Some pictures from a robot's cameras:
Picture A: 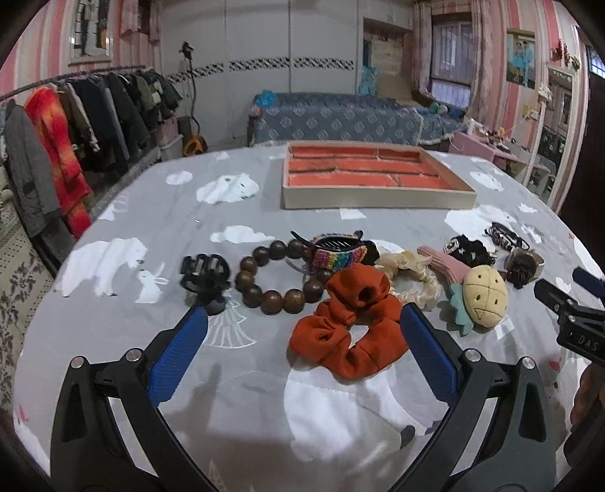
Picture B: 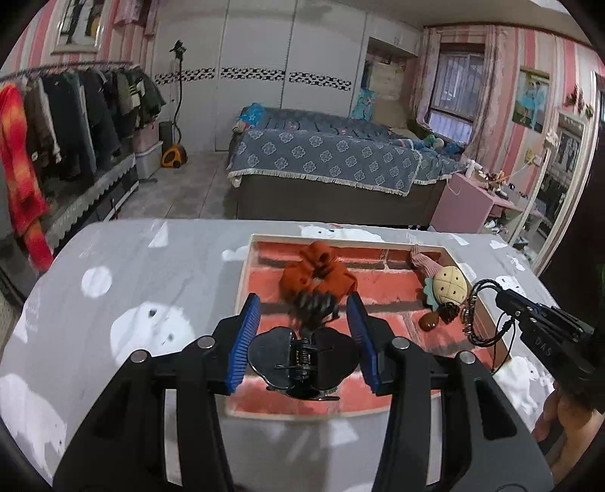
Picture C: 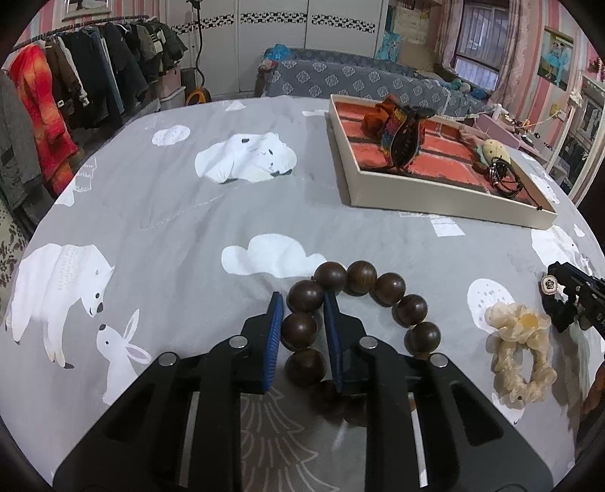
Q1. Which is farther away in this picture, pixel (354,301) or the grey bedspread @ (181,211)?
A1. Of pixel (354,301) and the grey bedspread @ (181,211), the more distant from the viewpoint is the grey bedspread @ (181,211).

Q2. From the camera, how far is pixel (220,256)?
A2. Pixel (220,256) appears at a camera distance of 15.1 cm.

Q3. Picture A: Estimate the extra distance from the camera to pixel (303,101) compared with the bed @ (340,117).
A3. Relative to the camera, pixel (303,101) is deeper than the bed @ (340,117) by 132.8 cm.

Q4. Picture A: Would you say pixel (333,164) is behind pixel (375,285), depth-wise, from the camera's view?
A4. Yep

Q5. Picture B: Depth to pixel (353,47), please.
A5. Seen from the camera, pixel (353,47) lies at a depth of 243.8 cm.

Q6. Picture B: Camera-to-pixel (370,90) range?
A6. Pixel (370,90) appears at a camera distance of 293.6 cm.

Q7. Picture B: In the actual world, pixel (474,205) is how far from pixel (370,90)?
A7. Pixel (474,205) and pixel (370,90) are 254.9 cm apart.

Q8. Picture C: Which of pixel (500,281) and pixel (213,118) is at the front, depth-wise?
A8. In the depth comparison of pixel (500,281) and pixel (213,118), the closer one is pixel (500,281).

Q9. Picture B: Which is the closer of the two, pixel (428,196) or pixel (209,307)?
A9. From the camera's viewpoint, the closer of pixel (428,196) and pixel (209,307) is pixel (209,307).

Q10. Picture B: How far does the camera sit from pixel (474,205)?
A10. The camera's distance to pixel (474,205) comes out to 141.8 cm.

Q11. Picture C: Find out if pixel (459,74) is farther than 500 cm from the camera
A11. Nope

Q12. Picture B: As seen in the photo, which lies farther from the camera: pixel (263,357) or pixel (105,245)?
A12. Between pixel (105,245) and pixel (263,357), the one that lies farther from the camera is pixel (105,245).

